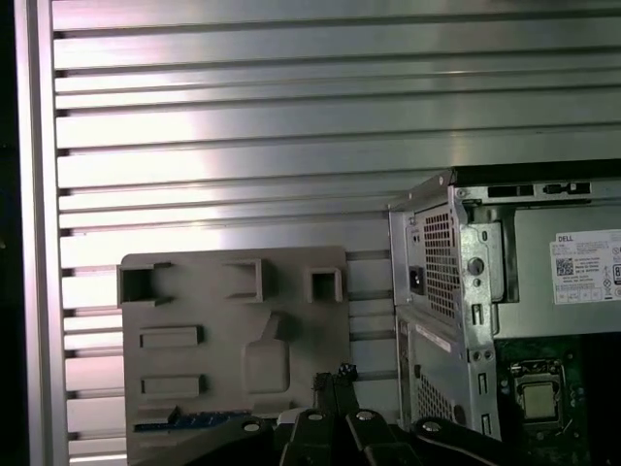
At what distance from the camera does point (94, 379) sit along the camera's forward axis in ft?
1.219

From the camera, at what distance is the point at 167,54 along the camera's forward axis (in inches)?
15.06

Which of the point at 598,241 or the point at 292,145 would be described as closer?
the point at 598,241

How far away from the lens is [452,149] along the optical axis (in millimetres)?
386

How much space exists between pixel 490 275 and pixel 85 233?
363 millimetres

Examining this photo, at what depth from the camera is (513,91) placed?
15.32 inches

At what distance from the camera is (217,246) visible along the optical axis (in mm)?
377

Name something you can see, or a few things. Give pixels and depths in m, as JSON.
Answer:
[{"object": "grey holder plate", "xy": [291, 320], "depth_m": 0.371}]

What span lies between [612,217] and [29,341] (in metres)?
0.489

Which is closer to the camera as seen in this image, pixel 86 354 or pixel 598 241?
pixel 598 241

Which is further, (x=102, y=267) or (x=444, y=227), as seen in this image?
(x=102, y=267)

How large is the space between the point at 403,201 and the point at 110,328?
30.3 cm

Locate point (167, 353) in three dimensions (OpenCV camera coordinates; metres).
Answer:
(-0.136, 0.111, 0.367)

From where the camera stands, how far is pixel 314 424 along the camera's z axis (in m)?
0.108

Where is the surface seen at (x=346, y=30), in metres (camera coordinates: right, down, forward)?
(0.038, -0.210, 0.386)

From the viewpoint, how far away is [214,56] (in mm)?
383

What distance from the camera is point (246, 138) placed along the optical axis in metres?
0.382

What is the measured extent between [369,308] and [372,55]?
0.832ft
